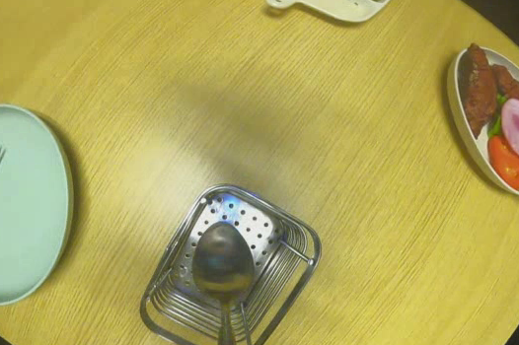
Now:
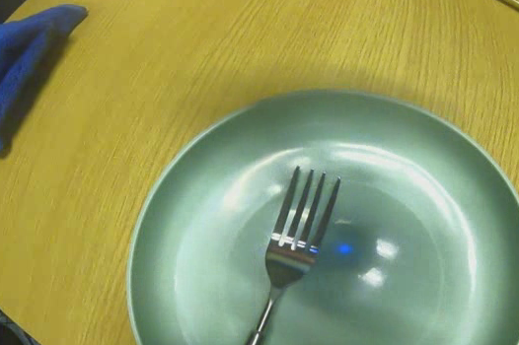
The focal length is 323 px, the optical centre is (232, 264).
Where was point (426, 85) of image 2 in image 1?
[67, 86]
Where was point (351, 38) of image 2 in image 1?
[46, 58]
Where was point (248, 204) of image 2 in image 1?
out of view
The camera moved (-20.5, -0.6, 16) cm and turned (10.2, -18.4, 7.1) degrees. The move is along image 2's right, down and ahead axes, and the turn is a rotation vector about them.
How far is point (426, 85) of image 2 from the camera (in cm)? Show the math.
In image 1: (67, 86)
Lens distortion: too large to triangulate
Estimated depth ≈ 13.8 cm
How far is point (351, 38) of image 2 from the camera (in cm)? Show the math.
In image 1: (46, 58)
Lens distortion: too large to triangulate
Estimated depth ≈ 14.7 cm
